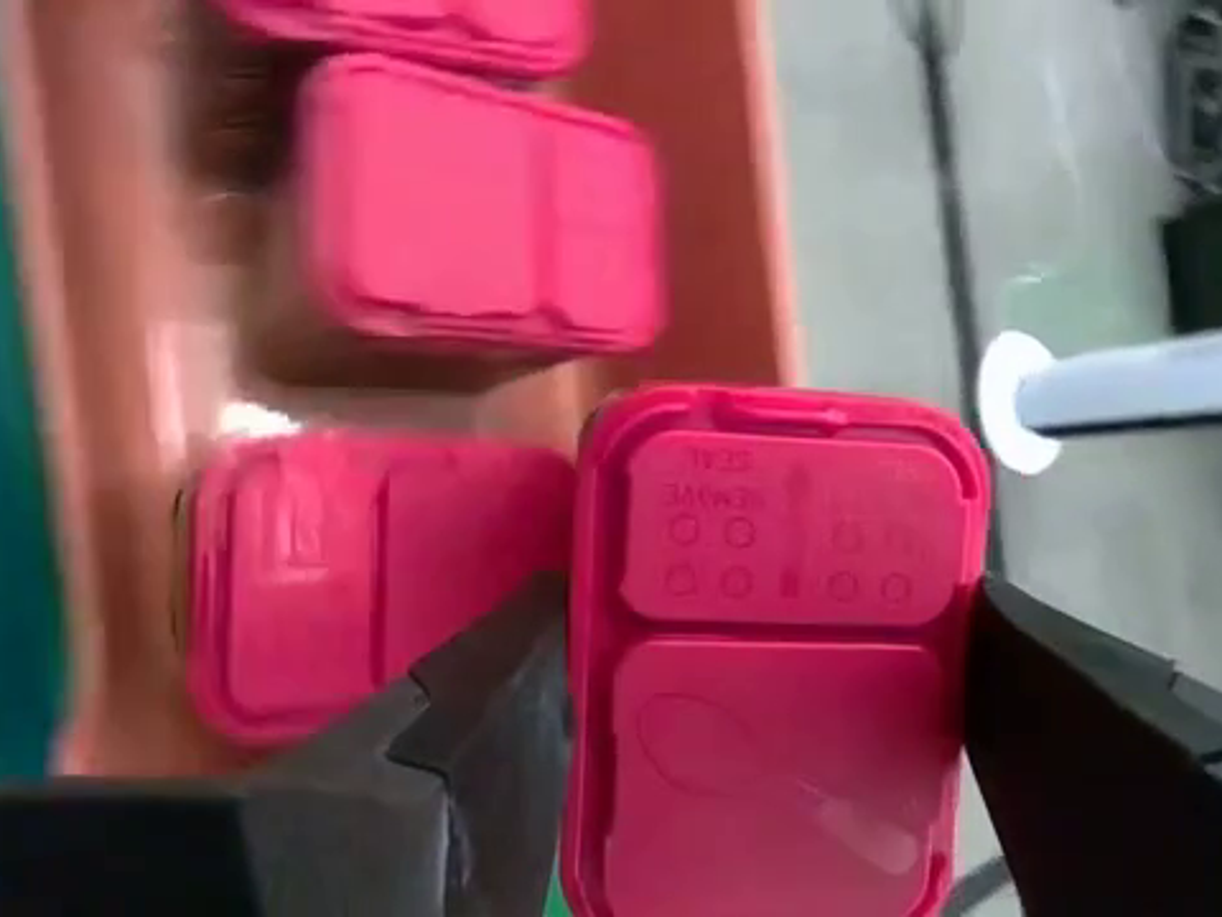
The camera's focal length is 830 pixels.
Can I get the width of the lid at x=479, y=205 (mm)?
45

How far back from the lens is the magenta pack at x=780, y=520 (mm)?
87

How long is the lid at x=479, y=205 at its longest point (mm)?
64

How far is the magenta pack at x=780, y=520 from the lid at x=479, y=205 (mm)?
88

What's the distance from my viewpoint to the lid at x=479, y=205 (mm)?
143

